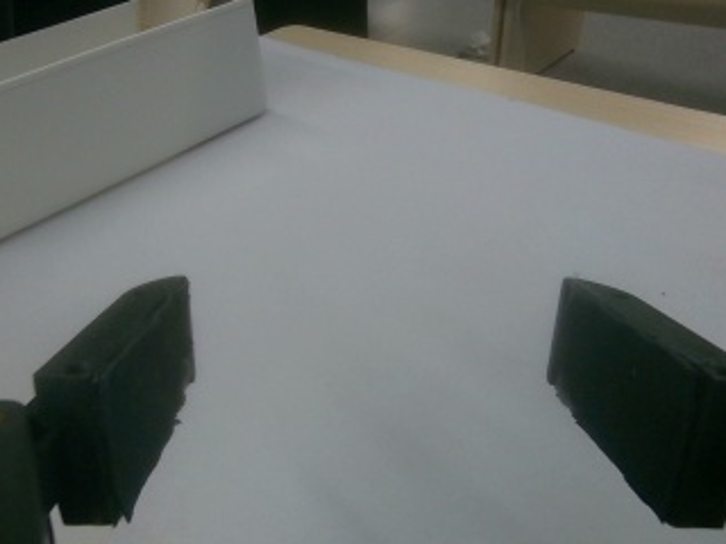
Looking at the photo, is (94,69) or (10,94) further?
(94,69)

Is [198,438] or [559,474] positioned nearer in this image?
[559,474]

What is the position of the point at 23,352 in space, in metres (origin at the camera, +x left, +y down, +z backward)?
(0.178, 0.042, -0.246)

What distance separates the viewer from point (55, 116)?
304 mm

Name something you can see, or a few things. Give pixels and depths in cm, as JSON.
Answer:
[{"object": "bin", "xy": [73, 125], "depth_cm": 31.4}]

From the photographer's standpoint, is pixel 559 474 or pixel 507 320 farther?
pixel 507 320

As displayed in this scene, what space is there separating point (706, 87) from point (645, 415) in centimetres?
219.3

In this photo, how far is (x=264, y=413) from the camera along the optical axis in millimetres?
213

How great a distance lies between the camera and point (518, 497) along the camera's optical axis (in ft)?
0.592

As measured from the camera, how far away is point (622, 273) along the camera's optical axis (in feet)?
0.846

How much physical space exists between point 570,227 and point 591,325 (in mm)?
215

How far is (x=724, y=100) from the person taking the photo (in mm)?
1728

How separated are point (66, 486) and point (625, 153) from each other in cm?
36.3

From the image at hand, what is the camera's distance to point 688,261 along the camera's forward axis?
259 mm

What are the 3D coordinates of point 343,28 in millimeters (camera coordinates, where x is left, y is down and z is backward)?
(60, -738, -1486)

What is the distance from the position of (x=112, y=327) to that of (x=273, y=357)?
0.165 metres

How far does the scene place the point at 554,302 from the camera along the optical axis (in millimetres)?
247

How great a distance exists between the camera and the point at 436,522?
0.577ft
